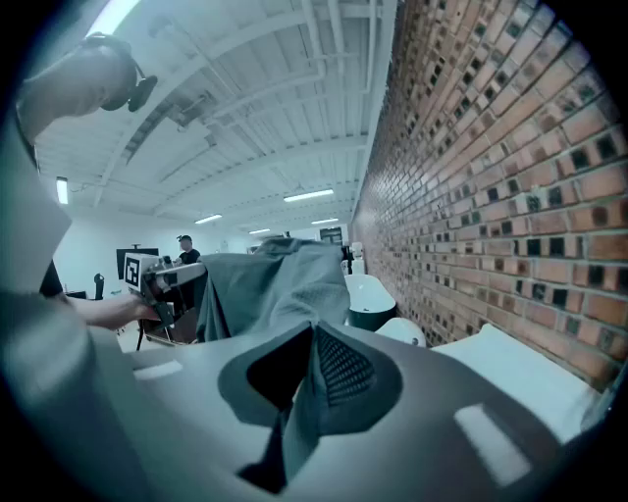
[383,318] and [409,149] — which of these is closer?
[409,149]

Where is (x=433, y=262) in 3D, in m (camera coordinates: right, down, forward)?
(0.715, 0.065, 0.758)

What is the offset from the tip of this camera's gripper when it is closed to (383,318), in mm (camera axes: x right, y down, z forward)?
(725, 652, 1300)

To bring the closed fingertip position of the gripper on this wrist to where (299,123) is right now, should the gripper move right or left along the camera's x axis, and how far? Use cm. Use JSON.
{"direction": "left", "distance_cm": 20.2}

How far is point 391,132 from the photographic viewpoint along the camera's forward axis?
38.93 inches

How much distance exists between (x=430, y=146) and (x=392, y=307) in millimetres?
1467

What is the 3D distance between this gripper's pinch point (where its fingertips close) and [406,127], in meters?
1.260

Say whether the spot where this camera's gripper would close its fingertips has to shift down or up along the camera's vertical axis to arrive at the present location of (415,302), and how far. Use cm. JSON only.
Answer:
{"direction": "down", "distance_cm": 35.1}

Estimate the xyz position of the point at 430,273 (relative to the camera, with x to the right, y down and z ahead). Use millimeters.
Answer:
(728, 137, 794)

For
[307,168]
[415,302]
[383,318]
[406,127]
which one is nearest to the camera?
[406,127]

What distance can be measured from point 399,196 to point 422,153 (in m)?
0.494

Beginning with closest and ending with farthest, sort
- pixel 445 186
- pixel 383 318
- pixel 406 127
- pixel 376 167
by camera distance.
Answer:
pixel 445 186 < pixel 406 127 < pixel 383 318 < pixel 376 167

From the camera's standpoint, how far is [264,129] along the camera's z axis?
5.501ft

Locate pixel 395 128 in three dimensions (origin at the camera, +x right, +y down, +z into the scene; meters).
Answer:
(0.638, -0.970, 0.884)

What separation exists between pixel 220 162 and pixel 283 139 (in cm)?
124.6

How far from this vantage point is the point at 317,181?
11.475 feet

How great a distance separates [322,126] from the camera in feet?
5.759

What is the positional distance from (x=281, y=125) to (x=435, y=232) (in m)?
2.201

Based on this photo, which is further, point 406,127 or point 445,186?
point 406,127

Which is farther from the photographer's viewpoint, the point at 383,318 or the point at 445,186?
the point at 383,318

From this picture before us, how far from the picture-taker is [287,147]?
2155 millimetres

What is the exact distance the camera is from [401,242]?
1229mm

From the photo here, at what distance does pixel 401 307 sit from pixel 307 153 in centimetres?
251.1

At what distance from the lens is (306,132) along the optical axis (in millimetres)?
1859

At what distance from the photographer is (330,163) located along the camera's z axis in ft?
8.881

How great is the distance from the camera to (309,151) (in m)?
2.130

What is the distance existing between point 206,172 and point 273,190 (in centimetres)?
170.9
